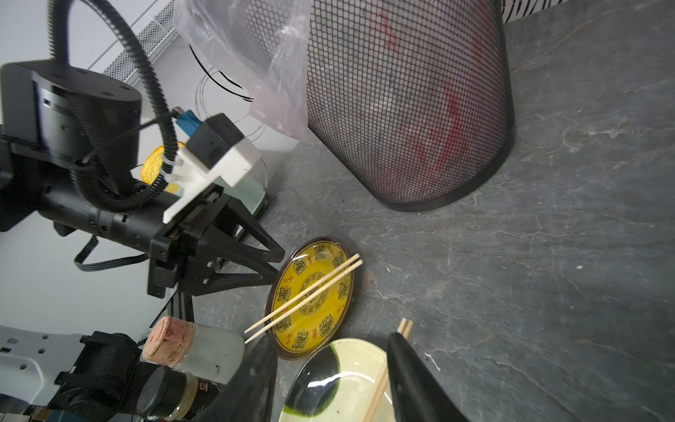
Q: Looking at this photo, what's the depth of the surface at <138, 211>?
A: Approx. 198 millimeters
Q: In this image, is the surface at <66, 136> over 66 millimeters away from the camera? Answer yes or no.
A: Yes
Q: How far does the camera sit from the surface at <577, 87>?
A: Approx. 237 millimeters
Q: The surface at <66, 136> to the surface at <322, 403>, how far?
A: Approx. 288 millimeters
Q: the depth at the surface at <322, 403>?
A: Approx. 225 millimeters
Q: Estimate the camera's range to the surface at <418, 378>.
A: Approx. 69 millimeters
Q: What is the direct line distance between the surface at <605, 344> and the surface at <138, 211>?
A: Approx. 338 millimeters
